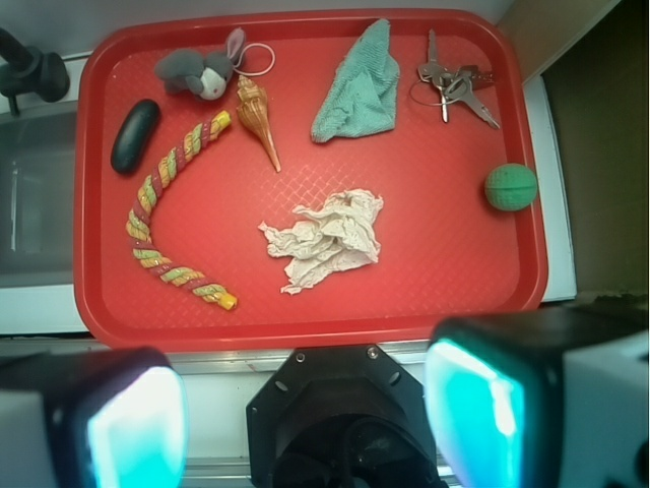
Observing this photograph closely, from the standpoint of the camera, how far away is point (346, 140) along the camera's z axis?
0.303 m

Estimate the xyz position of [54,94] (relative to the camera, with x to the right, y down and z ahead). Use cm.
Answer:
(-24.3, -14.8, 29.7)

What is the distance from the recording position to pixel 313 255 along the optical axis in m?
0.286

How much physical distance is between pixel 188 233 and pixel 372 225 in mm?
162

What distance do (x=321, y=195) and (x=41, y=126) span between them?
0.279 m

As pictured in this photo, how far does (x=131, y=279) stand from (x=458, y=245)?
0.290m

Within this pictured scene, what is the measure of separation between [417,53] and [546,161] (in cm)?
16.1

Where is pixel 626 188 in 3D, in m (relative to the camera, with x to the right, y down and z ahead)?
(0.251, -0.048, 0.241)

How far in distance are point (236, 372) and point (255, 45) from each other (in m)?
0.299

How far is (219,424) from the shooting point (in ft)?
0.922

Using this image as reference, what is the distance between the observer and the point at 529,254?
282 millimetres

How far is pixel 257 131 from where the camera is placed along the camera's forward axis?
29.3 cm

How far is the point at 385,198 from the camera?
298mm

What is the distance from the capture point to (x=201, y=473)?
0.276m

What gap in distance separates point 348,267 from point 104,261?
215mm

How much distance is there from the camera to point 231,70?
294mm

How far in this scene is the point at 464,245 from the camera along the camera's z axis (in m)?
0.295

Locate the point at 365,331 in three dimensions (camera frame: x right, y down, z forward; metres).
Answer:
(0.046, 0.068, 0.275)
